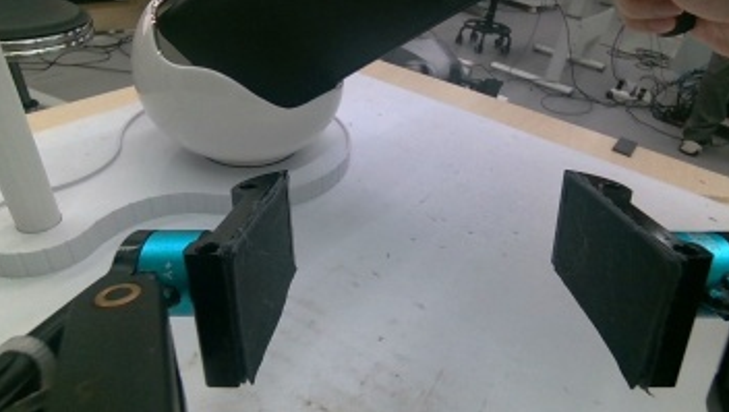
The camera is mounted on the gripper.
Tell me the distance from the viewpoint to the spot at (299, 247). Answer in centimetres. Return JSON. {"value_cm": 27.2}
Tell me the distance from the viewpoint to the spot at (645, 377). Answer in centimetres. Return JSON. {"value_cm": 7.6}
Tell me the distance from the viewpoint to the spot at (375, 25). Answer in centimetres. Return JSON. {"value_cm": 24.4}
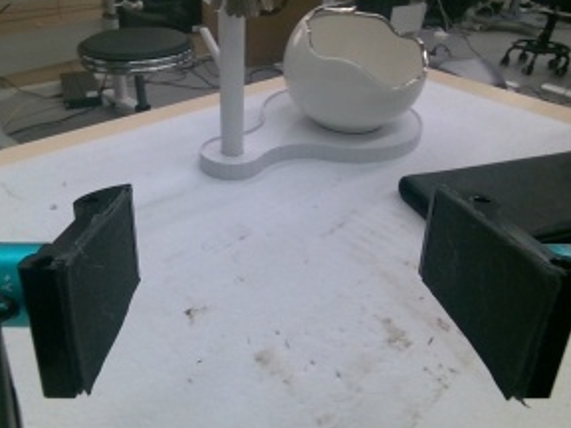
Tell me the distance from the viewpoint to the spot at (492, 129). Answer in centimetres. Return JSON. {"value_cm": 49.0}
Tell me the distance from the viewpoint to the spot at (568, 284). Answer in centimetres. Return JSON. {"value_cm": 7.2}
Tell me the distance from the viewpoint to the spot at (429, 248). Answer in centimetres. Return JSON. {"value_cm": 11.5}
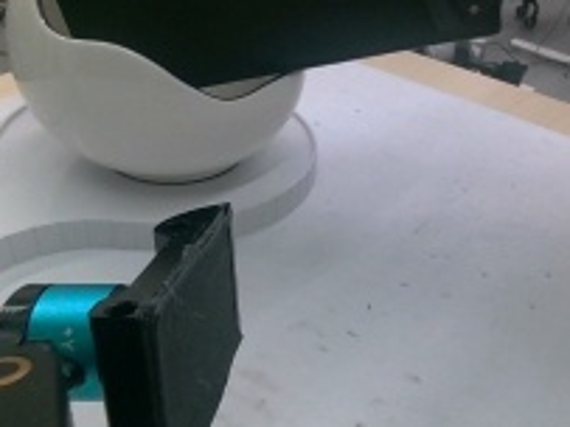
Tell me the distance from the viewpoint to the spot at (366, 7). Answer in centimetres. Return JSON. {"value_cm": 25.2}
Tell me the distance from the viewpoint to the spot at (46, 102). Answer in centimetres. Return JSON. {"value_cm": 27.3}
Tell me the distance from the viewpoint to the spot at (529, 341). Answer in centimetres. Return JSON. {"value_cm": 24.7}
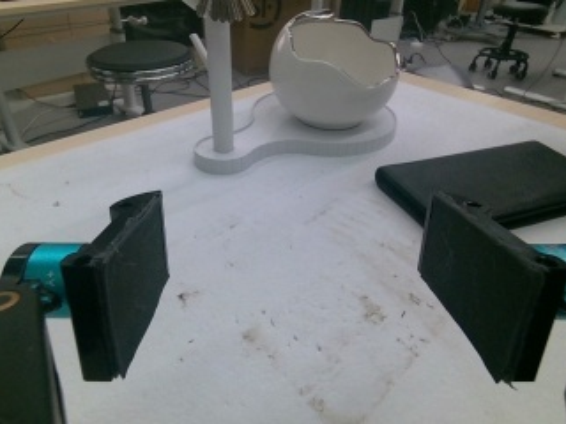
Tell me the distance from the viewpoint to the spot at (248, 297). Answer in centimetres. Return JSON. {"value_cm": 23.8}
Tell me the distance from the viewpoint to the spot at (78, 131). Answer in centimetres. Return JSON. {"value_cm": 184.9}
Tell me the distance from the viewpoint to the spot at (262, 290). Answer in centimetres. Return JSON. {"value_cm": 24.3}
